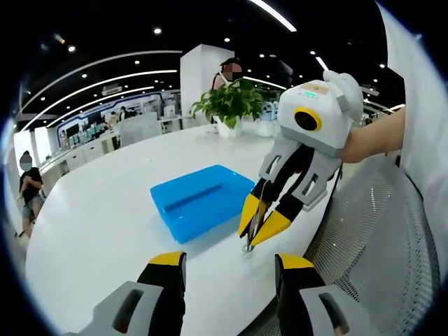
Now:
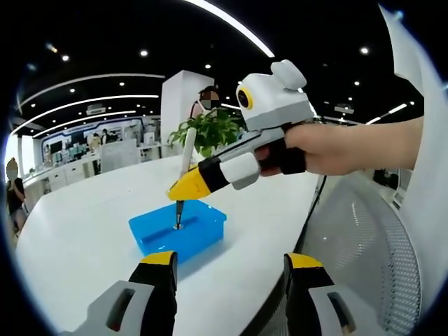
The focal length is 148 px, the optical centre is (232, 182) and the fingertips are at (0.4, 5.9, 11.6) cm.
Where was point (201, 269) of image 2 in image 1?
[223, 241]
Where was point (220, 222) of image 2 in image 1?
[245, 188]
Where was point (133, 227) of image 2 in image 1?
[155, 195]
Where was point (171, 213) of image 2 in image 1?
[194, 180]
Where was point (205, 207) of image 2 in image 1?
[230, 174]
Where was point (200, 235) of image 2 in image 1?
[224, 203]
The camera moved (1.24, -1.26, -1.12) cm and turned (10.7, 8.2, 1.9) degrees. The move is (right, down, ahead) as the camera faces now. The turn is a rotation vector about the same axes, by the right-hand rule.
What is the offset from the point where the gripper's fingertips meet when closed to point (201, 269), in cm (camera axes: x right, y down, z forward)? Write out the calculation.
Same point in image 1: (223, 241)
Lens distortion: too large to triangulate
Depth by eye ≈ 21.3 cm
Right of the camera ≈ -5.2 cm
Down from the camera ≈ 14.5 cm
From the fingertips = (right, down, depth) − fingertips = (-5.2, 14.5, 21.3) − (0.4, 5.9, 11.6) = (-5.6, 8.6, 9.7) cm
Would the fingertips close on that exact spot? no
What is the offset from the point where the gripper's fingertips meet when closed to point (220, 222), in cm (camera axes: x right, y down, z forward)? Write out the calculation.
Same point in image 1: (245, 188)
Lens distortion: small
With the camera's turn undone = (245, 188) rotated by (-10.7, -8.2, -1.9) degrees = (224, 216)
Shift in y = 216 − 222 = -6 px, too small to triangulate
Depth by eye ≈ 27.2 cm
Right of the camera = (x − centre x) × depth / focal length = (220 − 232) × 27.2 / 148 = -2.2 cm
Down from the camera = (y − centre y) × depth / focal length = (222 − 182) × 27.2 / 148 = 7.4 cm
From the fingertips = (right, down, depth) − fingertips = (-2.2, 7.4, 27.2) − (0.4, 5.9, 11.6) = (-2.6, 1.5, 15.6) cm
Would the fingertips close on that exact spot? no
